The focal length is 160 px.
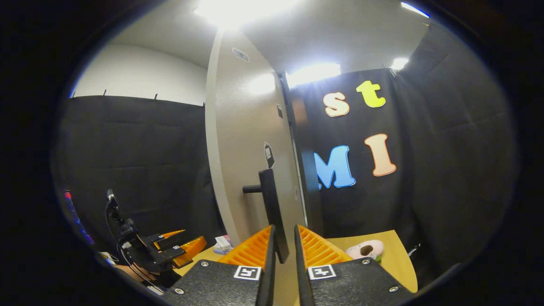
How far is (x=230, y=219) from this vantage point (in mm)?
121

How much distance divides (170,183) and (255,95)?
124.7 cm

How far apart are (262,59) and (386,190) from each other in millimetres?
996

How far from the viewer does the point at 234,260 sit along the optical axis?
0.074m

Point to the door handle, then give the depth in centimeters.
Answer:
[269,206], 13.4 centimeters

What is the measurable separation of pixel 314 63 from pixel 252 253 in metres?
2.790

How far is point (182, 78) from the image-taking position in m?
1.873

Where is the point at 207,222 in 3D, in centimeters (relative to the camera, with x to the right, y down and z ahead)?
(-61.8, 72.5, 117.9)

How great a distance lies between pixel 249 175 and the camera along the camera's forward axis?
174 millimetres

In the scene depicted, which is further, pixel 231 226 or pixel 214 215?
pixel 214 215

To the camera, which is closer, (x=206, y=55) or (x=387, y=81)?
(x=387, y=81)

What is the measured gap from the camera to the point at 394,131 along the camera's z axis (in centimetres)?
74.6

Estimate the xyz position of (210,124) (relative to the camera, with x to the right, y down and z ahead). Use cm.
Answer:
(-5.7, -3.0, 13.0)

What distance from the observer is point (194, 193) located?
1.238 metres

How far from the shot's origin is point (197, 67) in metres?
2.196

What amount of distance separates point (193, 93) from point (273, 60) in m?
1.428

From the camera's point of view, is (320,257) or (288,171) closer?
(320,257)

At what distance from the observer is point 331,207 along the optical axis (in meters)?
0.875
